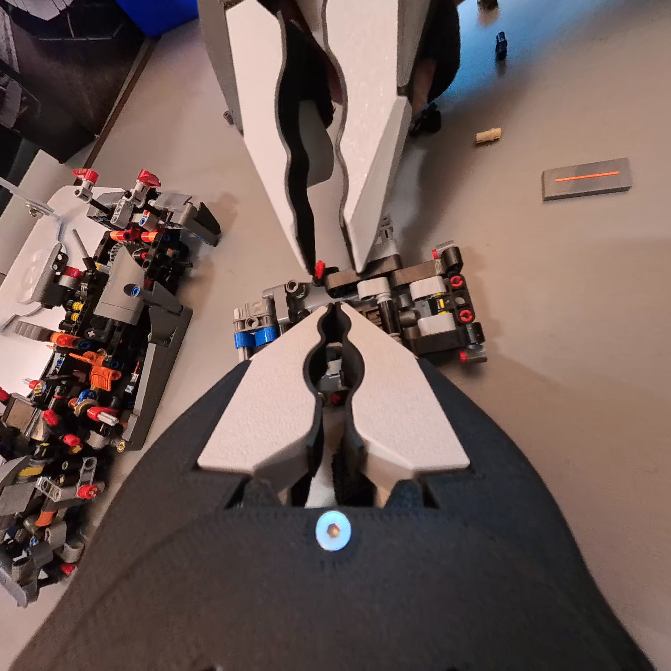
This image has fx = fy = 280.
[request] How much more depth does the big half-built car @ (105,326) have than the spot at pixel (666,91)?
Options: 6.3cm | 13.5cm
[reply] 6.3cm
